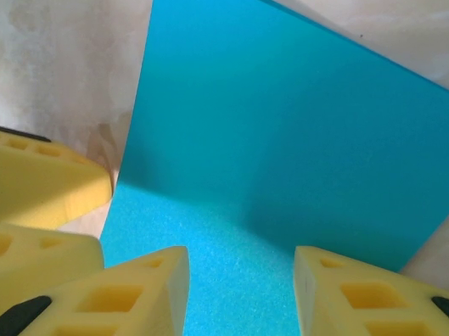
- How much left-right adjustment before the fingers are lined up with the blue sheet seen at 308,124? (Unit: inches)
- 0.7 in right
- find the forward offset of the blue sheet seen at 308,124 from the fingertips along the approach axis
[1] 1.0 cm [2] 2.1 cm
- 1
